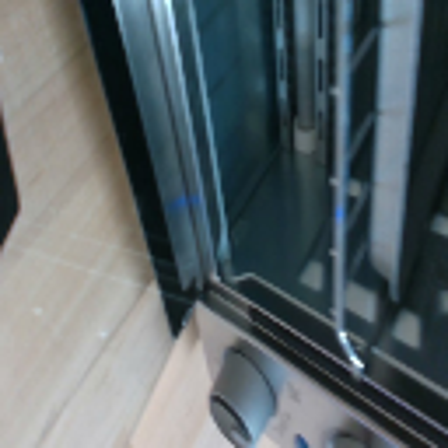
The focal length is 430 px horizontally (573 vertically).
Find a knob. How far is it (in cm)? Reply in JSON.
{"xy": [246, 390], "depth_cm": 22.1}
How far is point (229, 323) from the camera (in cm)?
22.2
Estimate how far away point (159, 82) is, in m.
0.173
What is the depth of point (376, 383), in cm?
18.5
